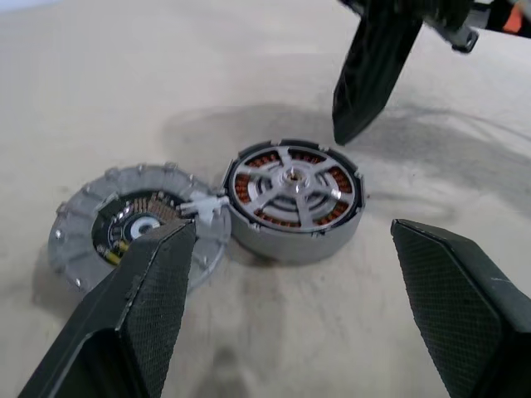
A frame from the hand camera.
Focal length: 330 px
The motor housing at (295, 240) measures 7.8 centimetres across.
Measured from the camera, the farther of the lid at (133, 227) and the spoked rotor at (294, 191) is the spoked rotor.
